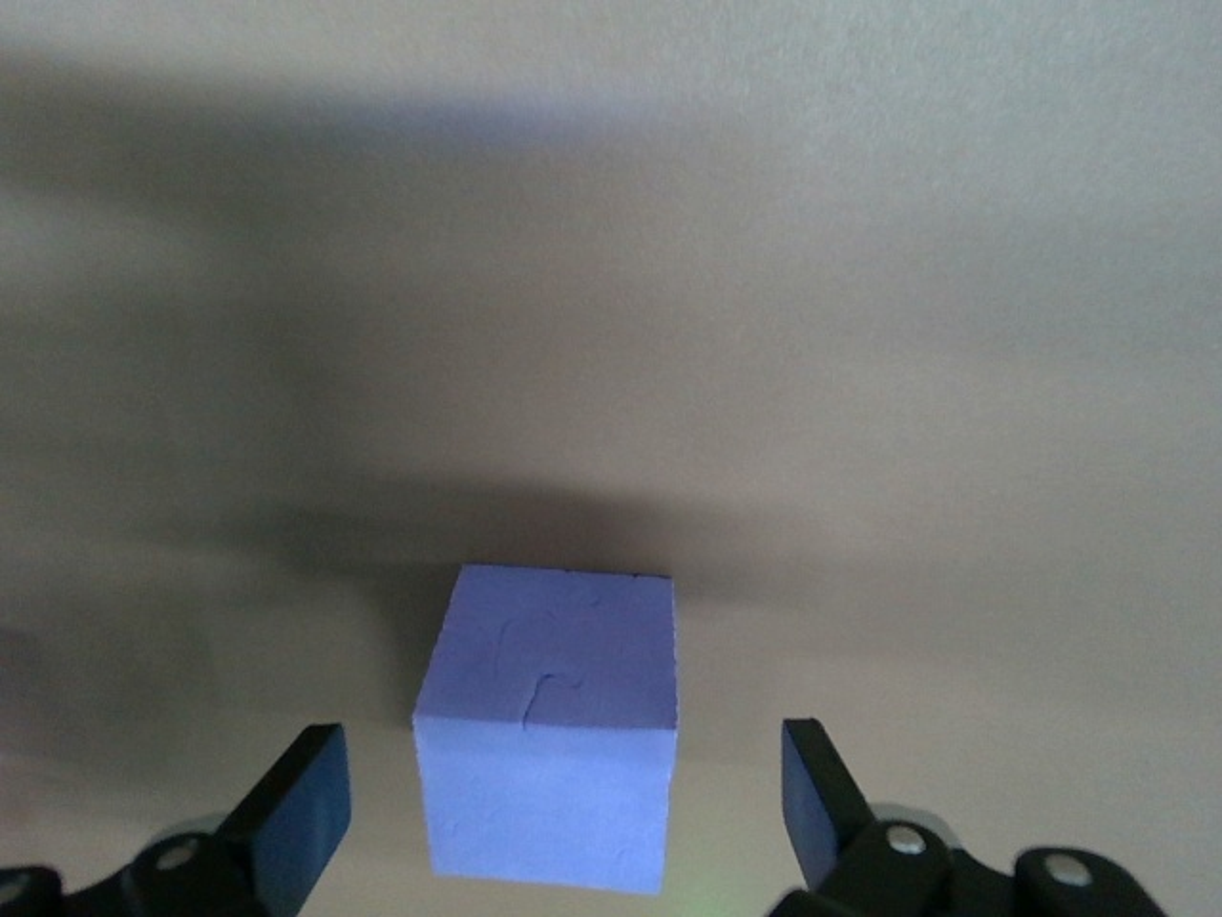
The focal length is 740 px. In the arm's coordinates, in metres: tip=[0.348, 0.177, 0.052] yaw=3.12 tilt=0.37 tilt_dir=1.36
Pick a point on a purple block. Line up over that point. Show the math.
Purple block: at (550, 744)
Going straight down, the gripper lands at: (573, 684)
Gap right in the picture ≈ -0.004 m
Gap up in the picture ≈ -0.007 m
Picture right, in the arm's axes = (cos(yaw), sin(yaw)) = (cos(3.12), sin(3.12)) = (-1.000, 0.022)
Picture up, in the arm's axes = (-sin(yaw), cos(yaw)) = (-0.022, -1.000)
Move = gap right * picture right + gap up * picture up = -0.004 * (-1.000, 0.022) + (-0.007) * (-0.022, -1.000) = (0.004, 0.007) m
New position = tip + move = (0.348, 0.177) + (0.004, 0.007) = (0.352, 0.184) m
Length of the move = sqrt(0.004^2 + 0.007^2) = 0.008 m
Lined up before the move (within 0.02 m)? 0.008 < 0.02, so yes
